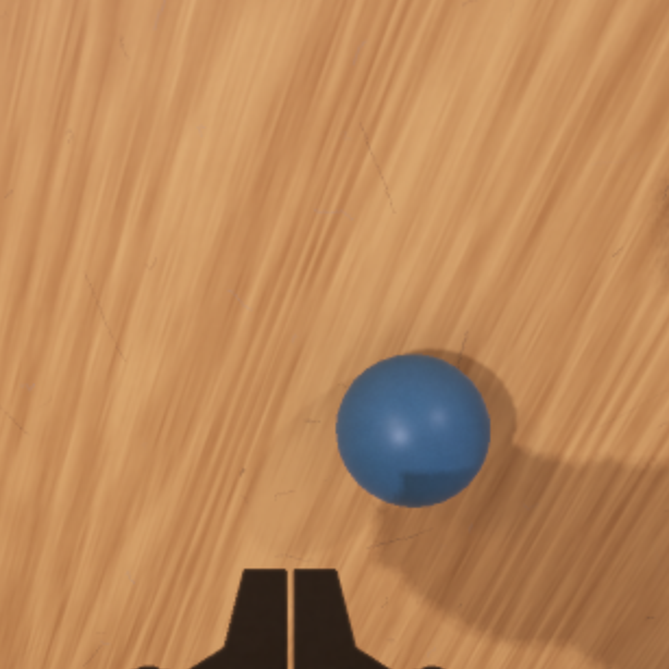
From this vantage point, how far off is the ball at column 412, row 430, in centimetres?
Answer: 23.3
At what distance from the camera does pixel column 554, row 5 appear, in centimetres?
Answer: 23.3
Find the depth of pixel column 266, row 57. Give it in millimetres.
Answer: 234
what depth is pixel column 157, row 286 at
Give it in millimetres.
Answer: 258
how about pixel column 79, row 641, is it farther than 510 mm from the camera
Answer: No
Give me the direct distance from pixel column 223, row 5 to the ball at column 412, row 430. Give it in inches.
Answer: 4.8
